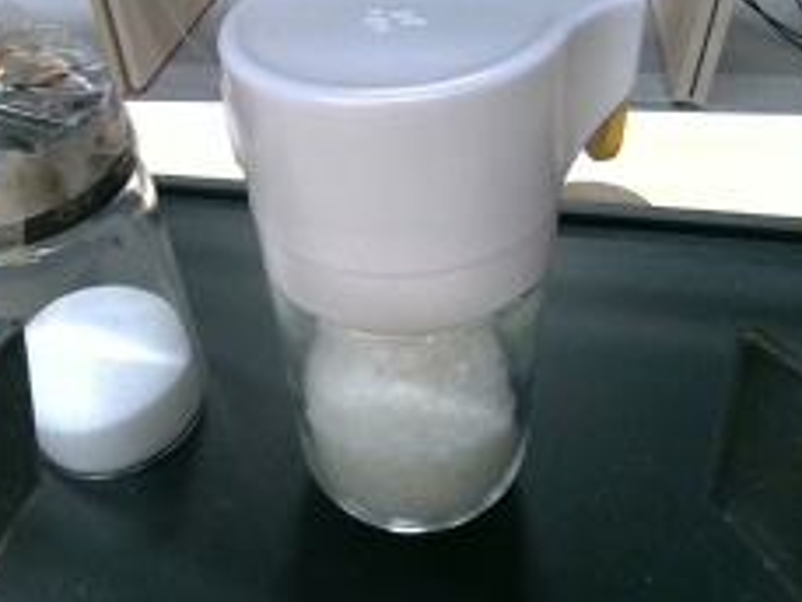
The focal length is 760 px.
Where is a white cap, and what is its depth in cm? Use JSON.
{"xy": [432, 61], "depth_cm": 11.3}
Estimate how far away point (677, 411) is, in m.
0.218
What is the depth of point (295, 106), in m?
0.113
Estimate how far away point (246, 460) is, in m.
0.222
